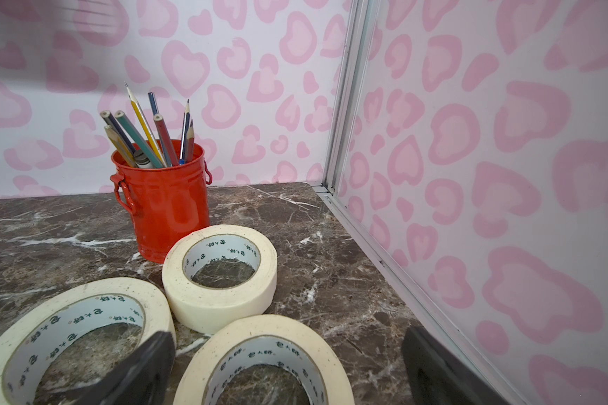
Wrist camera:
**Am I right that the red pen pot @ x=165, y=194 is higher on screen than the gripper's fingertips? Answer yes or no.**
yes

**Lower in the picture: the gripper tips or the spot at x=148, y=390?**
the spot at x=148, y=390

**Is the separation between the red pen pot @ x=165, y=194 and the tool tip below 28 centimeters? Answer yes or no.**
yes

